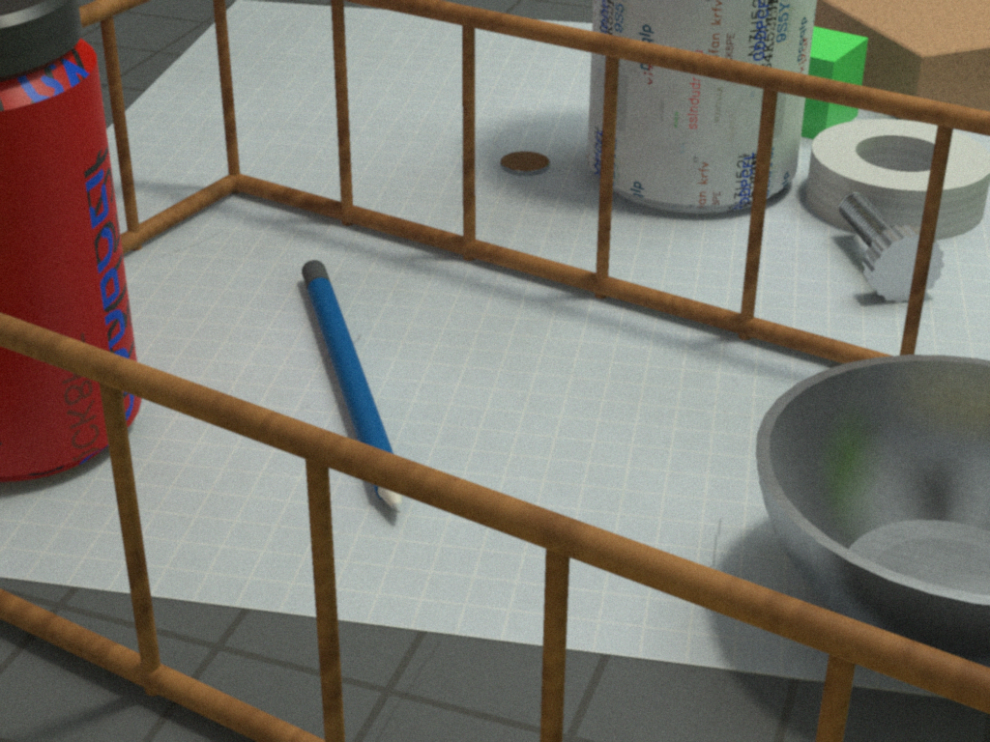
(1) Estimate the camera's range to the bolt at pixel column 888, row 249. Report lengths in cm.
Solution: approximately 48.5 cm
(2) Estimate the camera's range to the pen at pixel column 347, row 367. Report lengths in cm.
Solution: approximately 44.6 cm
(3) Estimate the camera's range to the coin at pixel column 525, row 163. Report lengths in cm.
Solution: approximately 58.1 cm
